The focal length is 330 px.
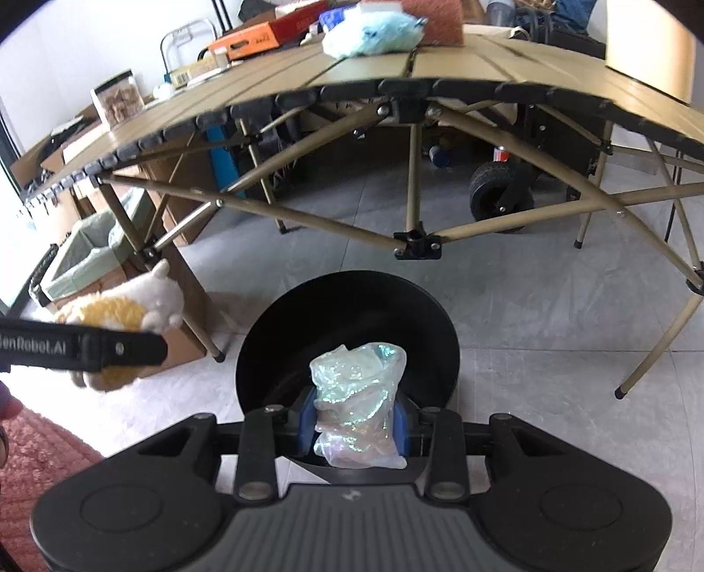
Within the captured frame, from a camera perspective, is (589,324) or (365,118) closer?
(365,118)

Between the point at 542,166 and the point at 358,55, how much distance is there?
0.593 ft

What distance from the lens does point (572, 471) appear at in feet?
0.180

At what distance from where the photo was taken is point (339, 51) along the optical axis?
0.213m

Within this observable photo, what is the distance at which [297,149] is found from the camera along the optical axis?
267mm

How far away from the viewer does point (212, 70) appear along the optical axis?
47.9 cm

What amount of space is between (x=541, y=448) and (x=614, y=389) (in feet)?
2.022

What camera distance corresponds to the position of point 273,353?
37.0cm

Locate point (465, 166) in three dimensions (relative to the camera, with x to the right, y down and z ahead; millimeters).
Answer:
(390, -526, 1009)

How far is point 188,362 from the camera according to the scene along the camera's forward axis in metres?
0.675

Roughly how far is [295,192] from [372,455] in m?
1.060

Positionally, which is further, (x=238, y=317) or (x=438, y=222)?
(x=438, y=222)

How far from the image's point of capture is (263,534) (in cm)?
4.4

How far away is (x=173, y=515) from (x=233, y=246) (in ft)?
3.177

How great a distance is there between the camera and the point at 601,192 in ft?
0.701

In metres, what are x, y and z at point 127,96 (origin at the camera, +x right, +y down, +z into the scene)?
(-0.392, -0.383, 0.364)

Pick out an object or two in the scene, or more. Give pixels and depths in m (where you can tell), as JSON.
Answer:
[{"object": "plush sheep", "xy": [118, 317], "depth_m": 0.146}, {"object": "pink rug", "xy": [39, 458]}, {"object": "black bin", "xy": [347, 343]}, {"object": "wheeled cart", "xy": [502, 198], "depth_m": 0.687}, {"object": "light blue plush", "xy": [374, 32]}, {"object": "crumpled iridescent plastic wrapper", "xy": [356, 404], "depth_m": 0.124}]

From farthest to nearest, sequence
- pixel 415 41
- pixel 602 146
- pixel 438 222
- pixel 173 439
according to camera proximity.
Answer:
1. pixel 438 222
2. pixel 602 146
3. pixel 415 41
4. pixel 173 439
